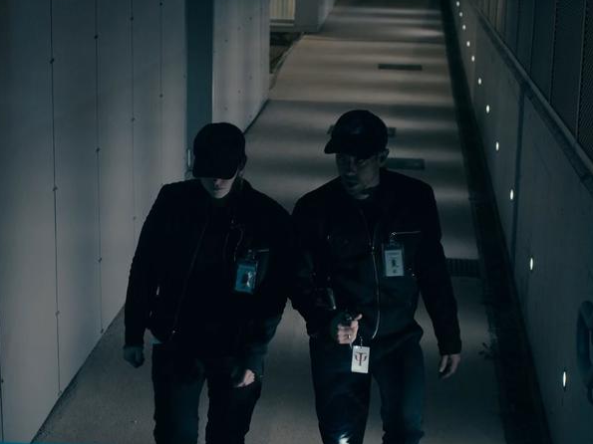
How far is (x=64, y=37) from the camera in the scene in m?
6.55

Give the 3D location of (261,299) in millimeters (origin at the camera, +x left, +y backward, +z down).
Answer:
(134, -4835, 297)

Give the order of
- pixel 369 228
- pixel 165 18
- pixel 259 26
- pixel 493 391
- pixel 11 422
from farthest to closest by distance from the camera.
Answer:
pixel 259 26 > pixel 165 18 > pixel 493 391 > pixel 11 422 > pixel 369 228

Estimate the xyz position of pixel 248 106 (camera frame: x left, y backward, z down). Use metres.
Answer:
(0.61, -15.89, -1.47)

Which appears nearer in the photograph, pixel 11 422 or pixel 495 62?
pixel 11 422

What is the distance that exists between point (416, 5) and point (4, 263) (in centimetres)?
3111

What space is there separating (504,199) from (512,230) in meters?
1.14

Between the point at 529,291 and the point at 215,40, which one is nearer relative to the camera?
the point at 529,291

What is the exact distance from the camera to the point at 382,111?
697 inches

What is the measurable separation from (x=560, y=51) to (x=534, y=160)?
37.4 inches

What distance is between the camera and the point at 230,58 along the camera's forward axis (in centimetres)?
1340

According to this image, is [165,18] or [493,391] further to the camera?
[165,18]

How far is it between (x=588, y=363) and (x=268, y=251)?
4.12 feet

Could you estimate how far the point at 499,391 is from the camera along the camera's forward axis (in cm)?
735

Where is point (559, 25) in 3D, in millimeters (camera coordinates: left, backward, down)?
(-1671, -8022, -1250)

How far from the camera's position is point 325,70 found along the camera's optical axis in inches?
859

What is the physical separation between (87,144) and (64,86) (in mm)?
585

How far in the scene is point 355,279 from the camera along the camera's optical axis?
4.98 meters

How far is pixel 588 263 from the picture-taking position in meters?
5.61

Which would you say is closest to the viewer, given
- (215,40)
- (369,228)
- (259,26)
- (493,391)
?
(369,228)

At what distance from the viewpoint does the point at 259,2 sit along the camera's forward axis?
54.4 feet

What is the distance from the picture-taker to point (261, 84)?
17456mm

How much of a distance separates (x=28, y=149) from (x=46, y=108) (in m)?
0.36
